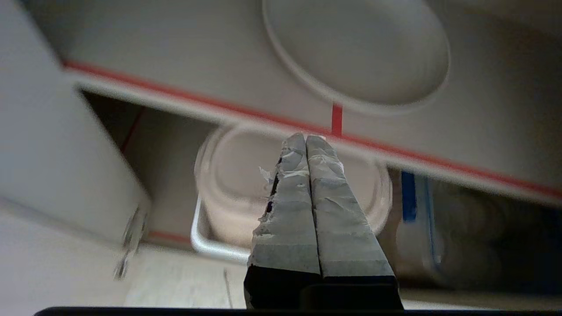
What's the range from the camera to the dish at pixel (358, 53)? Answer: 281 mm
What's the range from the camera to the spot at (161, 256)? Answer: 520 mm
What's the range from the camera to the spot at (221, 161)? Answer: 325 mm
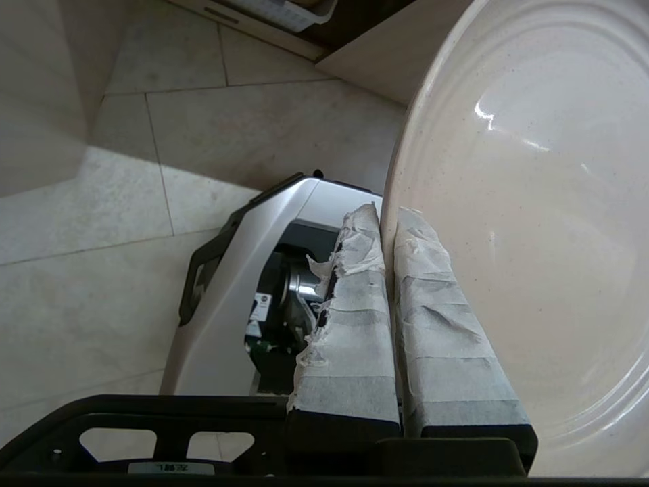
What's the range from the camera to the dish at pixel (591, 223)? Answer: 171 mm
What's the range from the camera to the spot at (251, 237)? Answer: 878 mm
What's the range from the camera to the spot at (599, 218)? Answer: 172 mm
